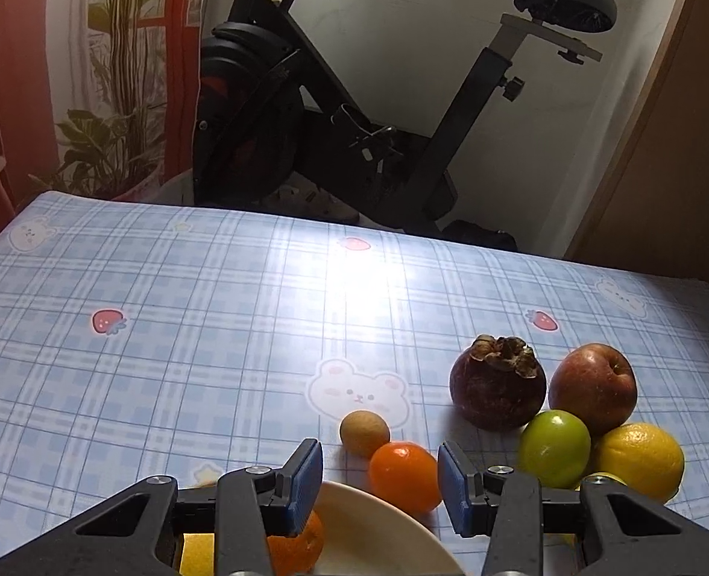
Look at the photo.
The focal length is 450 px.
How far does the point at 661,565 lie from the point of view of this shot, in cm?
4.9 cm from the camera.

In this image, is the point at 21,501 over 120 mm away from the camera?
yes

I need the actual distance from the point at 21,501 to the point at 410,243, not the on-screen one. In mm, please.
roughly 371 mm

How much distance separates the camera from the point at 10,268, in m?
About 0.309 m.

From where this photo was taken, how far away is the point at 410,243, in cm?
I'd estimate 41.9 cm.

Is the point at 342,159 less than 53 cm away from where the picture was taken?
no

